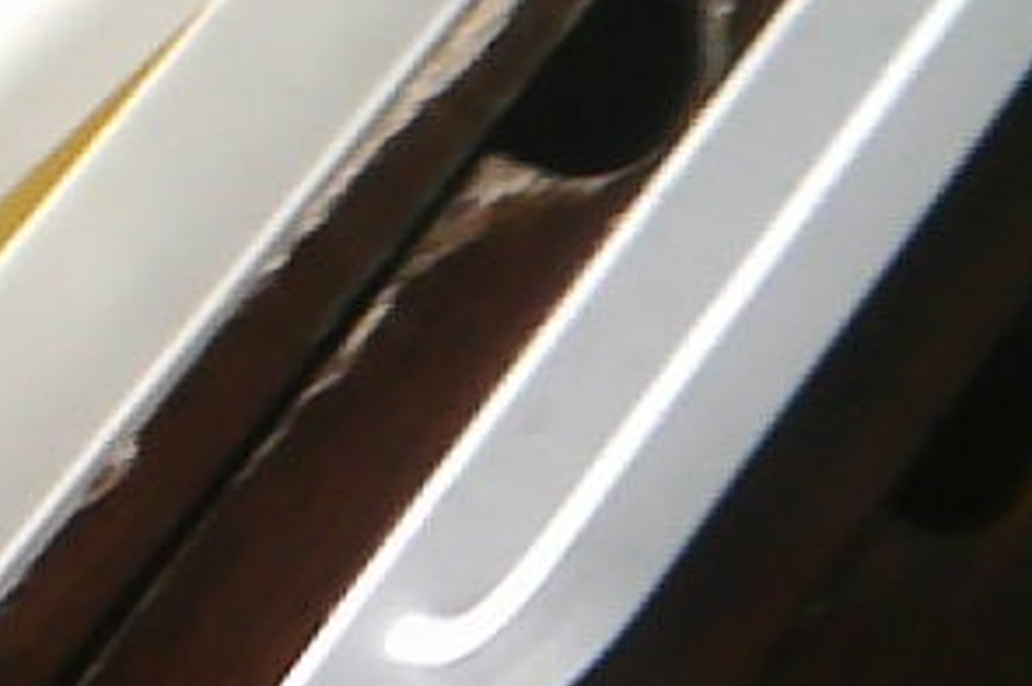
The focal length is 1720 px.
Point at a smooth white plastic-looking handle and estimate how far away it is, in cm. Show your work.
Position in the image: (767, 229)
Endpoints: (654, 178), (844, 316)
Apparent size = √((844 − 654)² + (316 − 178)²) = 235 px
True size ≈ 3.0 cm
Depth = focal length × true size / apparent size = 1720 × 3.0 / 235 = 22.0 cm
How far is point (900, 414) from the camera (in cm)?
24.9
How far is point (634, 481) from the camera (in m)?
0.206
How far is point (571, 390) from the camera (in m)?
0.223
